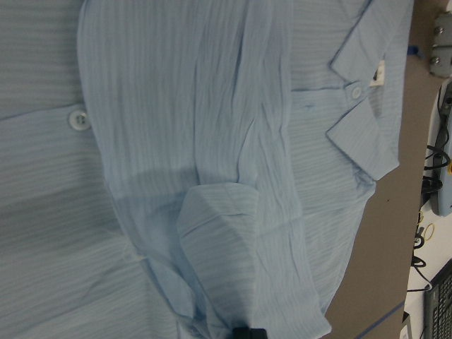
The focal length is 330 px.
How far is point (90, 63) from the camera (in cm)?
18.7
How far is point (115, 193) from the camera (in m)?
0.213
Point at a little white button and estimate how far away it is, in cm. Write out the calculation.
Pixel: (79, 121)
Edge pixels: (75, 111), (82, 130)
Span in pixels = sqrt((82 - 75)^2 + (130 - 111)^2) = 20 px
Real span: about 1.2 cm
Distance from the camera = focal length * real span / span in pixels = 330 * 1.2 / 20 = 19.8 cm
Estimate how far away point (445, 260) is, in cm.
88.0
